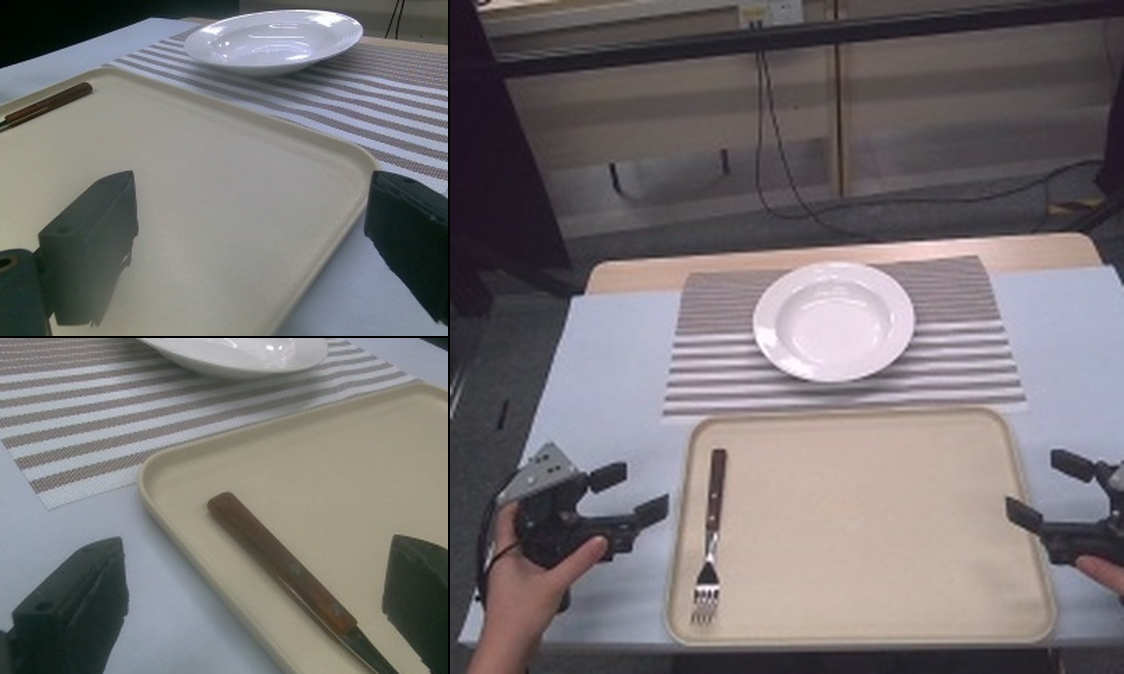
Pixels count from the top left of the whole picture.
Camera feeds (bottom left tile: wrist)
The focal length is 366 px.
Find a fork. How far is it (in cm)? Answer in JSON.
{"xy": [301, 587], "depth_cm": 17.7}
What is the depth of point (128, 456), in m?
0.24
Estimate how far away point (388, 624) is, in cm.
18.3
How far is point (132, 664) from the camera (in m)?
0.15
